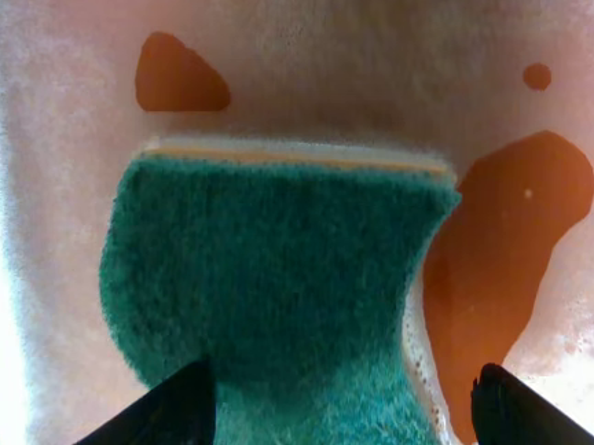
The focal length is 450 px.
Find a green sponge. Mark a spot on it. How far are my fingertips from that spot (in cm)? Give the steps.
Where the fingertips would meet: at (340, 386), depth ~ 9.5 cm
Green sponge: at (263, 254), depth ~ 8.8 cm
Ahead = object depth - fingertip depth = 8.8 - 9.5 = -0.7 cm
Right of the fingertips ~ -1.5 cm
Down from the fingertips ~ -2.9 cm
Straight-line distance = sqrt(ahead**2 + right**2 + down**2) = sqrt((-0.7)**2 + (-1.5)**2 + (-2.9)**2) = 3.3 cm
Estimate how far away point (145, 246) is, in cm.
8.7
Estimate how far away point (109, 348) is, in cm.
11.3
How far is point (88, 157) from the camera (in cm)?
10.4
